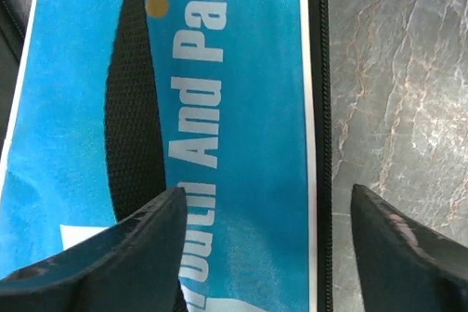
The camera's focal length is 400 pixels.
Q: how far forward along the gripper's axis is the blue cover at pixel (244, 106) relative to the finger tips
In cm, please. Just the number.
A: 2.0
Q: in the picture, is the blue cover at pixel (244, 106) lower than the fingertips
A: no
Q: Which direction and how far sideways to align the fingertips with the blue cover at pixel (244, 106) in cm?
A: left: 0.8
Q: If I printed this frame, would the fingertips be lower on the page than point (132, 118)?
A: yes
